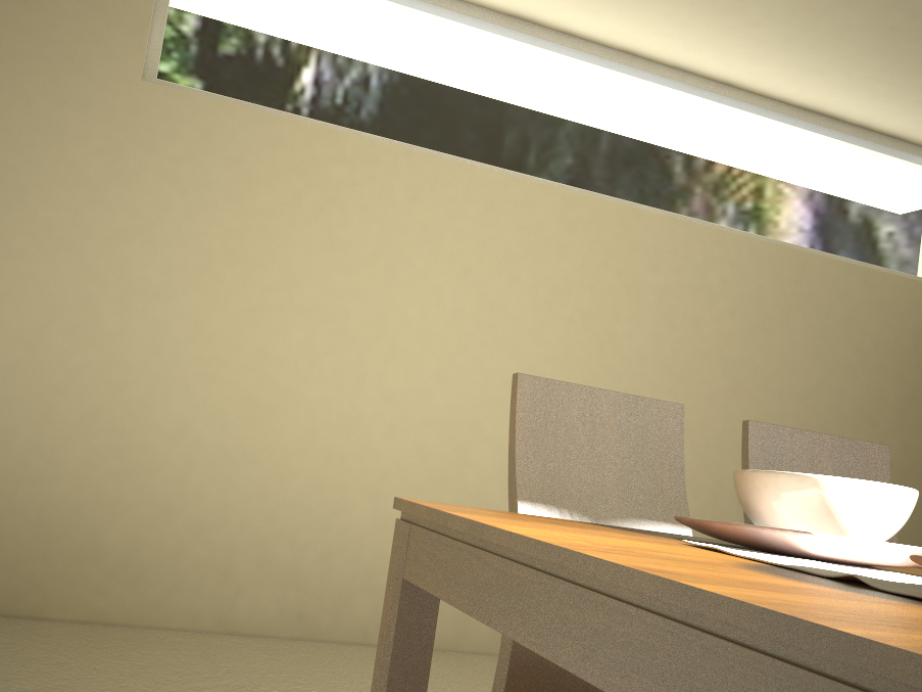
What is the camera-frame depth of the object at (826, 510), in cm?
125.0
